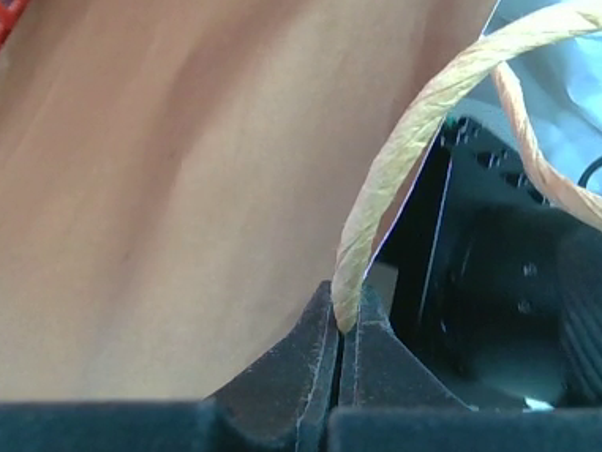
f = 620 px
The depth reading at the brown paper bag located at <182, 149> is 22 cm.
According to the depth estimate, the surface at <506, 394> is 17 cm from the camera.
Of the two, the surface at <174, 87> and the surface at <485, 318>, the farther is the surface at <174, 87>.
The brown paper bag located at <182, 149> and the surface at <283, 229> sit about 6 cm from each other.
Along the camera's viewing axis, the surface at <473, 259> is 17 cm out.
